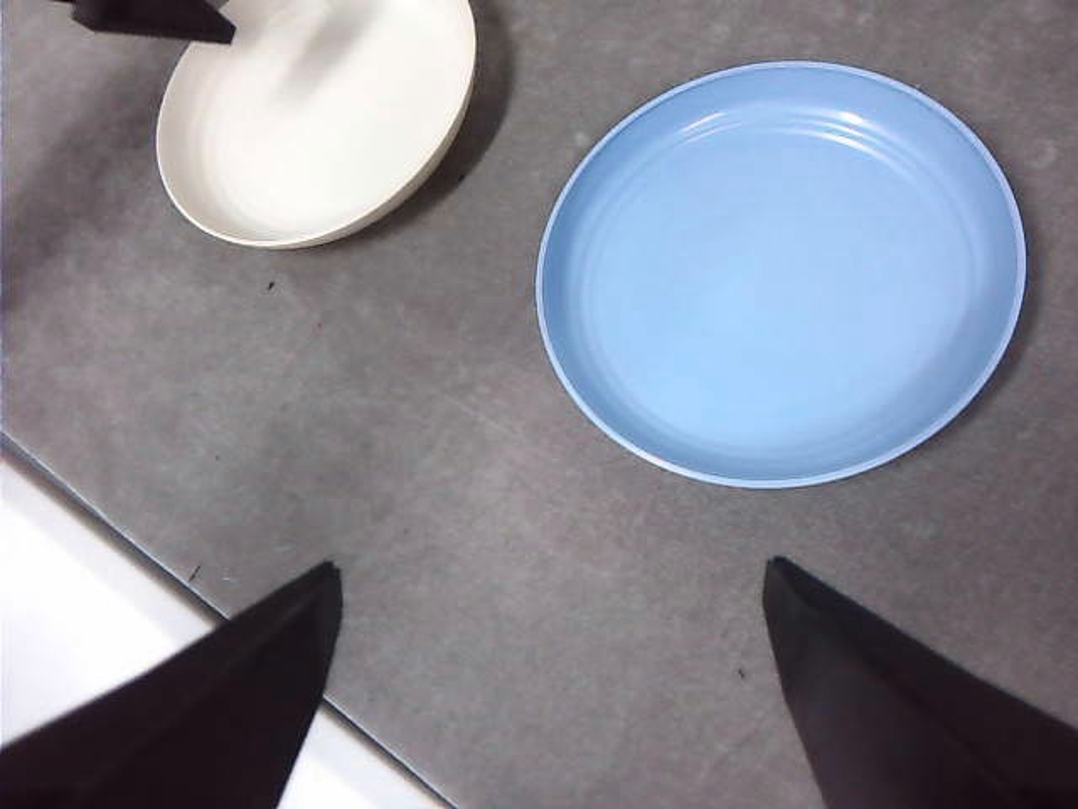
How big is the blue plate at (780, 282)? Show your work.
Physical span ≈ 20.0 cm
Opposite edges: (538, 274), (1024, 274)
Span in pixels = 1024 - 538 = 486 px
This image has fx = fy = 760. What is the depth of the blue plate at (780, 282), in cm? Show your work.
Depth = focal length × physical span / span in pixels = 760 × 20.0 / 486 = 31.3 cm
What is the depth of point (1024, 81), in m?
0.345
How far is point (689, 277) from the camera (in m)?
0.354
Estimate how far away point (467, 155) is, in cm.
41.5
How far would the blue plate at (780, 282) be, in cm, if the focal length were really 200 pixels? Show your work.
Depth = focal length × physical span / span in pixels = 200 × 20.0 / 486 = 8.2 cm
